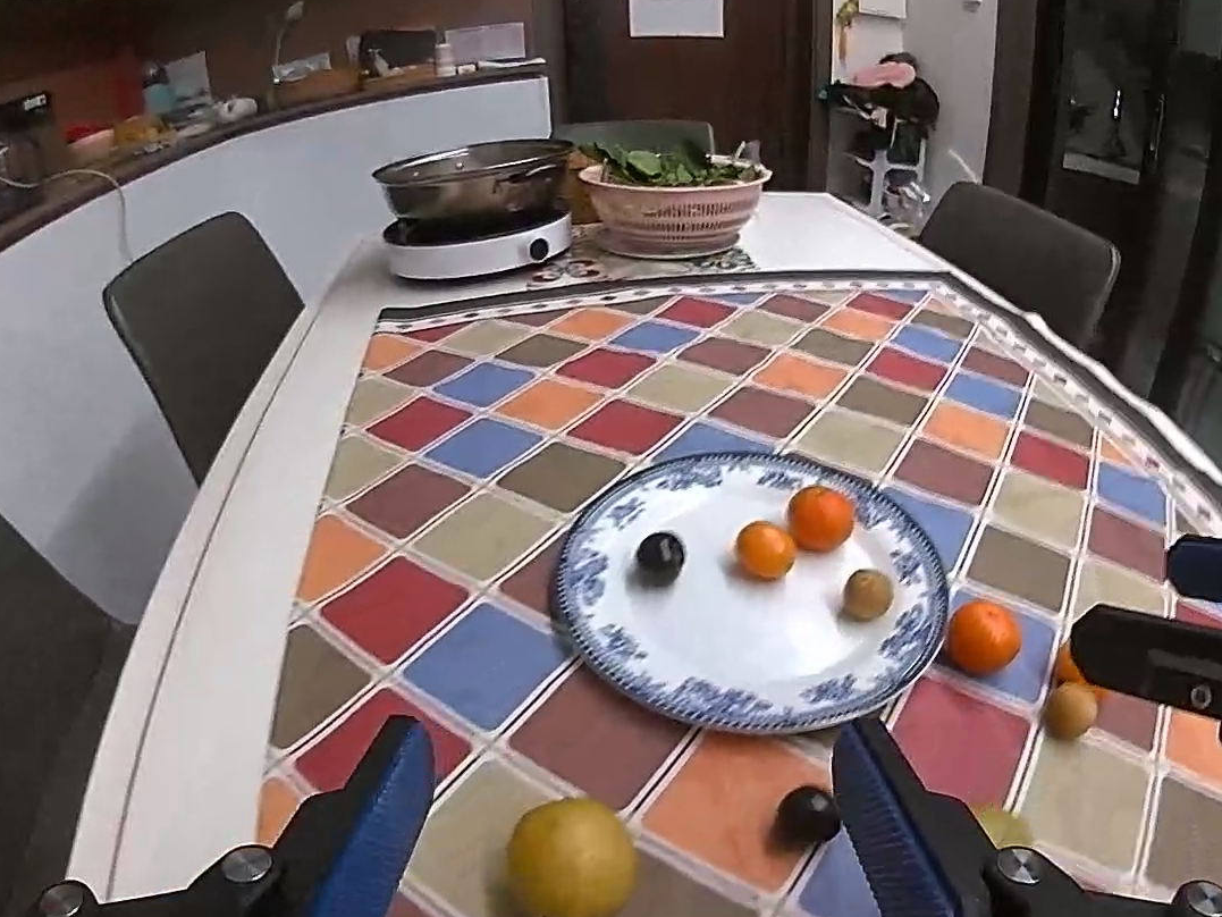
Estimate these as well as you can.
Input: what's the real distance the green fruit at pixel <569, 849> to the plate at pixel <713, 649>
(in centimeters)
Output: 14.6 centimeters
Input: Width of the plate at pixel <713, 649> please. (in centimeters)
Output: 21.6 centimeters
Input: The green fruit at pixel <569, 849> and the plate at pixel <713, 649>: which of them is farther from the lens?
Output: the plate
